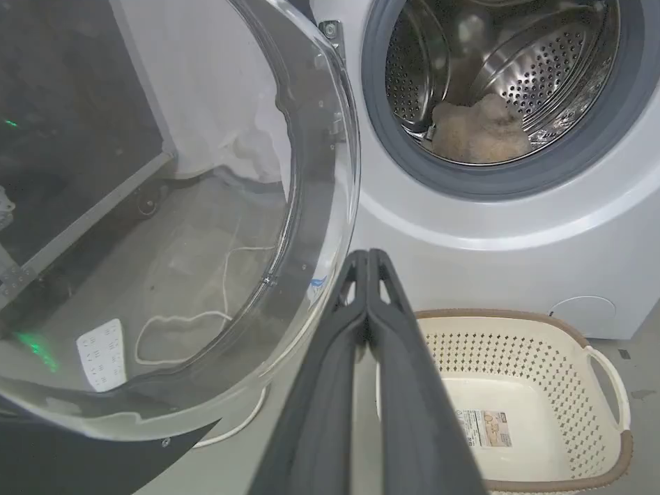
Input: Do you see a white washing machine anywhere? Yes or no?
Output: Yes.
